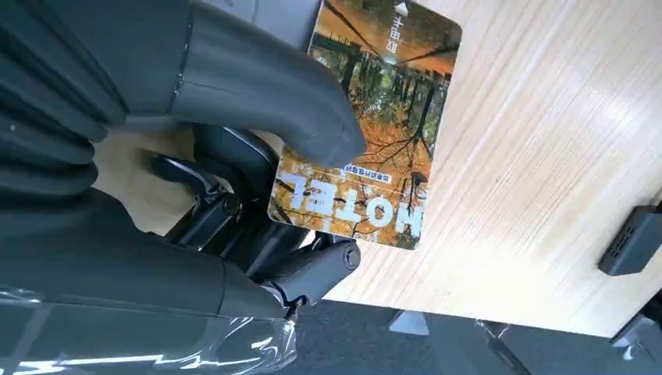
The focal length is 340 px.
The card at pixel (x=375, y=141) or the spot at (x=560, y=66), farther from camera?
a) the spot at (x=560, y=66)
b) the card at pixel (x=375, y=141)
a
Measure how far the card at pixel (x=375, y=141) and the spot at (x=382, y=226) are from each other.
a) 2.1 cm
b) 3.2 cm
b
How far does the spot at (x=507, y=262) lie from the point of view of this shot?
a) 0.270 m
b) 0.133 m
a
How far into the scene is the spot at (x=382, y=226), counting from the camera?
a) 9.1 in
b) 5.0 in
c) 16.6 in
b
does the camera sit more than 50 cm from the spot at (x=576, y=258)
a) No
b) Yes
a
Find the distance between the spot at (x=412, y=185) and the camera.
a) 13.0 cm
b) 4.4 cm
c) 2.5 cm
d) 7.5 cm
a
